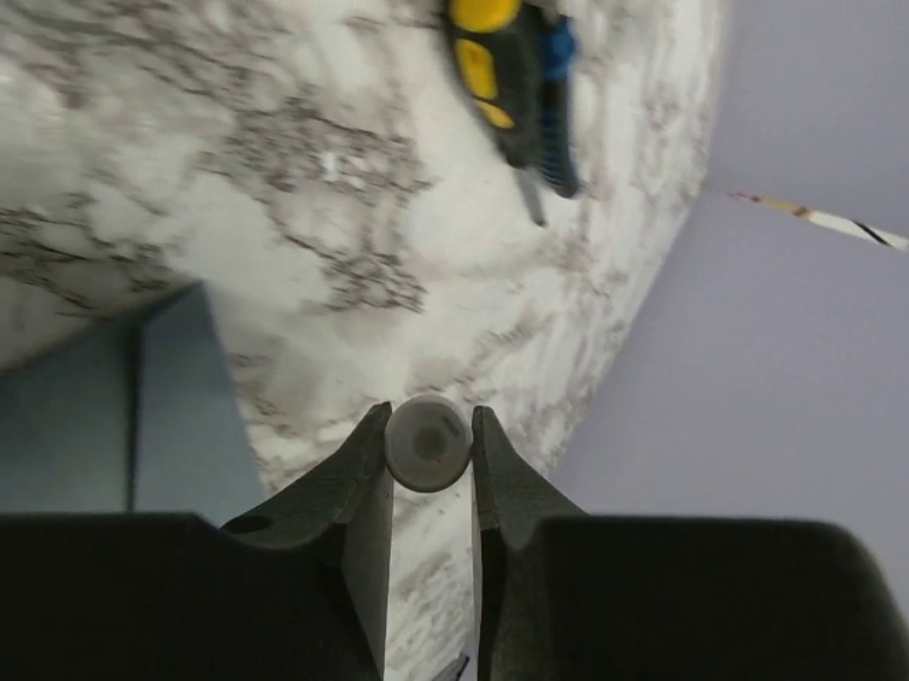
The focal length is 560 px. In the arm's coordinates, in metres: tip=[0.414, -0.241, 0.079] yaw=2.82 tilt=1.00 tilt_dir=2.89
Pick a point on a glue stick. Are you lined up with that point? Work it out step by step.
Glue stick: pixel (428, 443)
Where the gripper would land if it went straight down: (278, 335)
Error right in the picture ~ -0.018 m (measured parallel to the ground, though from here the point appears right of the landing spot)
Error up in the picture ~ 0.019 m (measured parallel to the ground, though from here the point appears below the landing spot)
Picture right, in the arm's axes = (cos(yaw), sin(yaw)) = (cos(2.82), sin(2.82)) = (-0.949, 0.316)
Picture up, in the arm's axes = (-sin(yaw), cos(yaw)) = (-0.316, -0.949)
Move = error right * picture right + error up * picture up = -0.018 * (-0.949, 0.316) + 0.019 * (-0.316, -0.949) = (0.011, -0.024) m
Goal = tip + move = (0.414, -0.241) + (0.011, -0.024) = (0.425, -0.265) m
Distance to move = sqrt(0.011**2 + (-0.024)**2) = 0.026 m
Lined up (within 0.02 m)? 0.026 >= 0.02, so no
